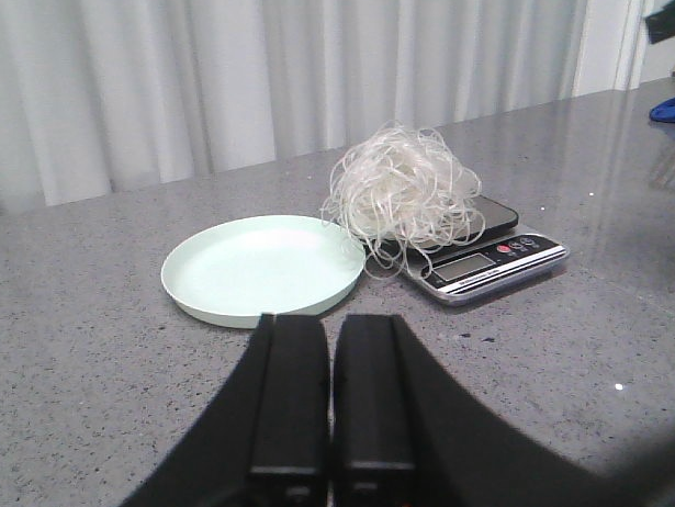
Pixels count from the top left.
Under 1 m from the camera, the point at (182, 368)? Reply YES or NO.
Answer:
YES
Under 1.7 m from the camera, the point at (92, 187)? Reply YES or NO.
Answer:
YES
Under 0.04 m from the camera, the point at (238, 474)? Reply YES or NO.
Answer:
NO
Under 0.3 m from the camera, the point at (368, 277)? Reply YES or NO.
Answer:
NO
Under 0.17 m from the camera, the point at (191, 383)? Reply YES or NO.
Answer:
NO
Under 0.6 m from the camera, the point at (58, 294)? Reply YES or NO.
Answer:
YES
